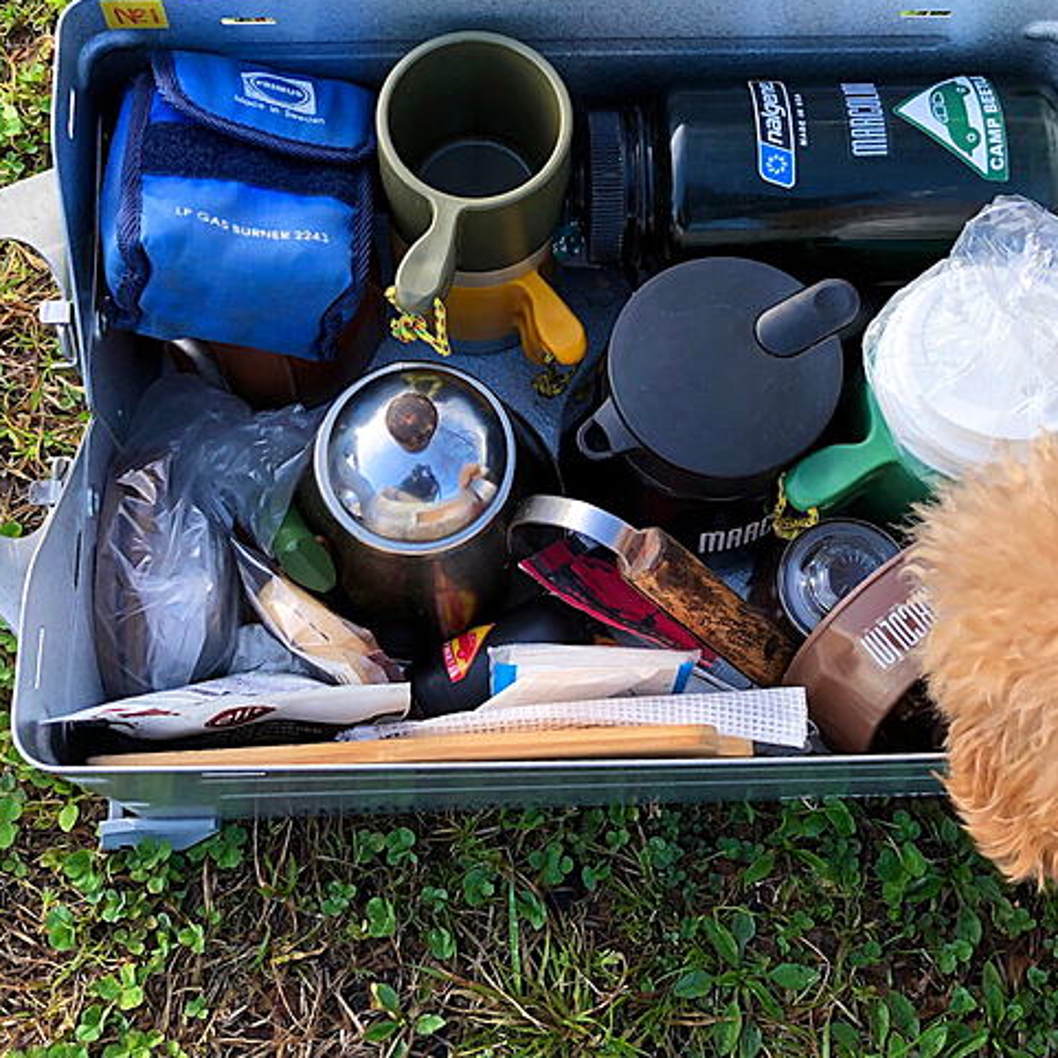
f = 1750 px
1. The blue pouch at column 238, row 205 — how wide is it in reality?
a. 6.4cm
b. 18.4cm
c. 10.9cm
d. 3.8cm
c
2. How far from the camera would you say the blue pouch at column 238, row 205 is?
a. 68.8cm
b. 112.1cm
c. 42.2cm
a
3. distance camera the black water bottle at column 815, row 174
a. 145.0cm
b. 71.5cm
b
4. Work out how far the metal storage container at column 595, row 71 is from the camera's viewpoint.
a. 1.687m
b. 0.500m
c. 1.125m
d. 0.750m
d
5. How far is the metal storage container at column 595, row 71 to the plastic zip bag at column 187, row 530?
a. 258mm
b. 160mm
a
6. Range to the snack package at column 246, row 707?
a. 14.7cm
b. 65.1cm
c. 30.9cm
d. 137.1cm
b
